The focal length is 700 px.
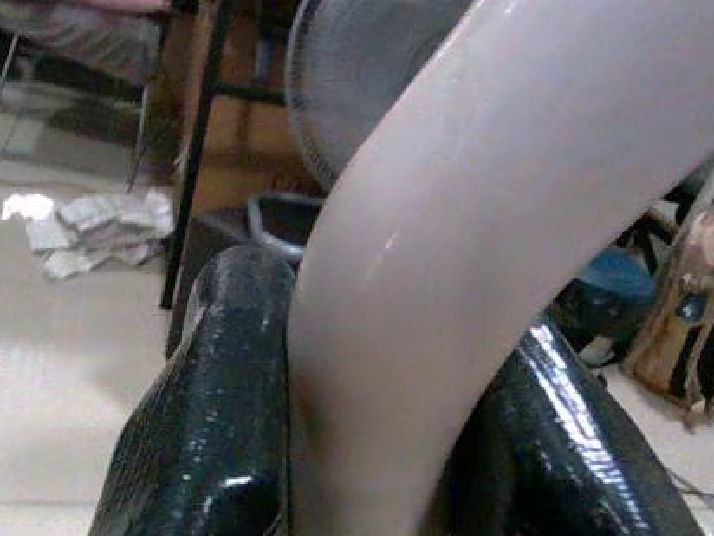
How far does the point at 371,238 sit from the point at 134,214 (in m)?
1.39

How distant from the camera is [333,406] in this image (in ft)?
0.22

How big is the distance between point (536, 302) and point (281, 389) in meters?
0.02

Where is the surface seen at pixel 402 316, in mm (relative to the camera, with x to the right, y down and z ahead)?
(4, 4, 61)

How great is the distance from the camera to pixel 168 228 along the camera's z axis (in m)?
1.41

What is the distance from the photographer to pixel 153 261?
1.41 m

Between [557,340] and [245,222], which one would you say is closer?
[557,340]

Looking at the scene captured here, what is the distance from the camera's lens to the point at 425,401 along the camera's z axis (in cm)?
6.4

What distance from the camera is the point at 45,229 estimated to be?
1.37m

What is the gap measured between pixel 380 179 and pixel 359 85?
88.5cm

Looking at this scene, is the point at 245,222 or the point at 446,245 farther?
the point at 245,222

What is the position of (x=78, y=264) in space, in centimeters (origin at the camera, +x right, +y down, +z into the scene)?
(-54.2, -0.6, 132.2)

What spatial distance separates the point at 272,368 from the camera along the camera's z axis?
0.07 m

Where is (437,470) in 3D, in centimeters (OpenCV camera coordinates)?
(0.8, 2.0, 7.0)

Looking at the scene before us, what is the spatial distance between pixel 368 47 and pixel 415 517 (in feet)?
2.90

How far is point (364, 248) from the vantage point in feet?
0.20

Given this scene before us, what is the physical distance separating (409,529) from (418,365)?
21 mm

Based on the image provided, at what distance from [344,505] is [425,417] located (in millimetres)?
14

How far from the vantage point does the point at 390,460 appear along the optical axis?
2.66 inches

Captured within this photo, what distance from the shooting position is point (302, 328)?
0.220 feet
